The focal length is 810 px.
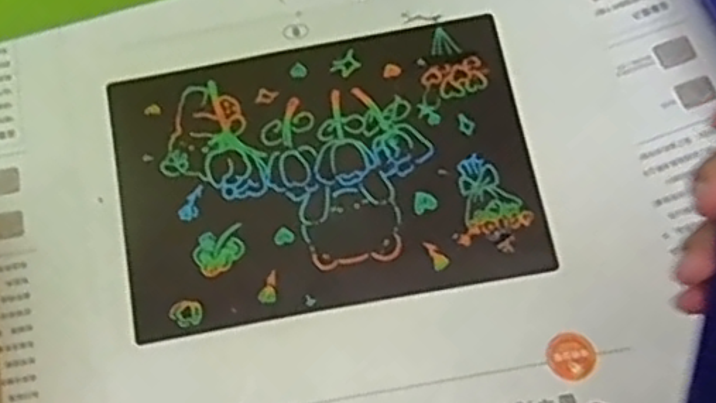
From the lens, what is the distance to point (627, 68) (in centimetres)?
44.8

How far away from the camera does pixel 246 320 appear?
0.401m

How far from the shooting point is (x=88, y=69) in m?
0.440

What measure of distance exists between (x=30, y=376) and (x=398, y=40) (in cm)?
26.2

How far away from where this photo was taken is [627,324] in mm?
405

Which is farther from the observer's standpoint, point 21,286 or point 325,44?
point 325,44

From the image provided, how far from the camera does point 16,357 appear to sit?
1.292 ft

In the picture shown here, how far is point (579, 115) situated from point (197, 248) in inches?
8.32

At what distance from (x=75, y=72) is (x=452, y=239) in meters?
0.224

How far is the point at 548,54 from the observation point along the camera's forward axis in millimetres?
451

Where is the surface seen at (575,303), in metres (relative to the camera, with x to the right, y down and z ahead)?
(0.106, 0.050, 0.407)

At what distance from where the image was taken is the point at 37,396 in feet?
1.274

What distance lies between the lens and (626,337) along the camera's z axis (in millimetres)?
402

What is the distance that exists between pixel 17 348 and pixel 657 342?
31.3 centimetres

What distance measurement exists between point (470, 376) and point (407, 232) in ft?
0.257

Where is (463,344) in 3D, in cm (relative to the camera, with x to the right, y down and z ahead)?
(5.1, 7.0, 39.8)

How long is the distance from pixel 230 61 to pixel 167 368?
0.169m

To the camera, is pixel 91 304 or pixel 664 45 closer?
pixel 91 304

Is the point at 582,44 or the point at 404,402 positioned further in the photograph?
the point at 582,44

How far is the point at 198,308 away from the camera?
1.324 ft

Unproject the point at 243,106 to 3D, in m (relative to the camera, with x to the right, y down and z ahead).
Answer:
(-0.062, -0.051, 0.437)
